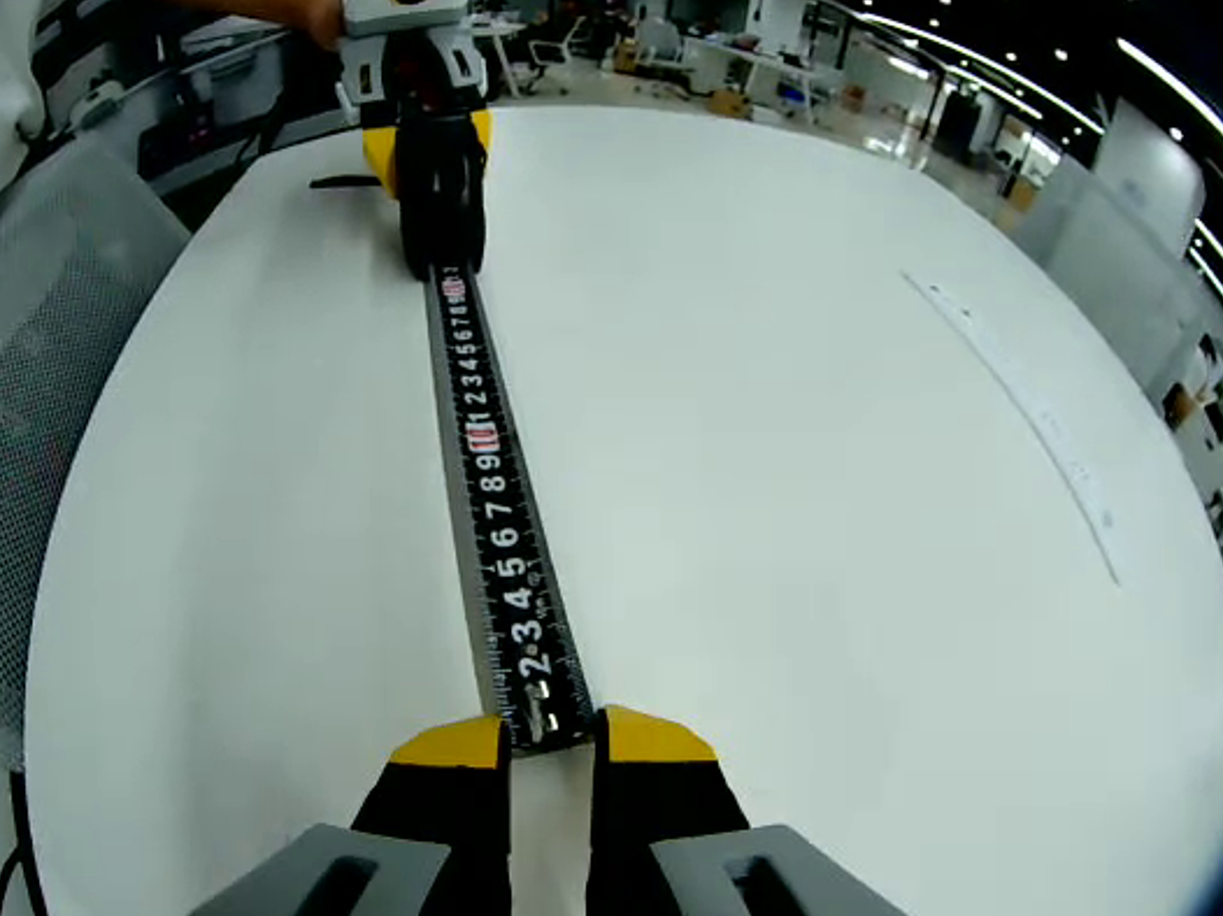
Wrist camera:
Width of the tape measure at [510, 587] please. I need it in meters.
0.025
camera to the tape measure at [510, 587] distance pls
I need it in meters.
0.139
